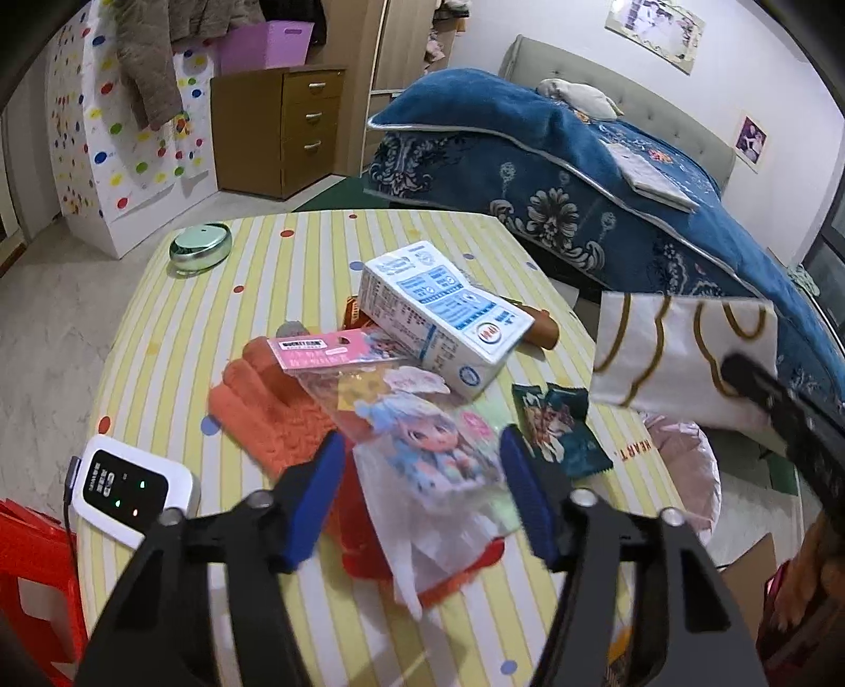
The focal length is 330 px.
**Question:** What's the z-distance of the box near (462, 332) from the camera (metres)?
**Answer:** 0.18m.

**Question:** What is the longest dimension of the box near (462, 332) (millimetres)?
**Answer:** 102mm.

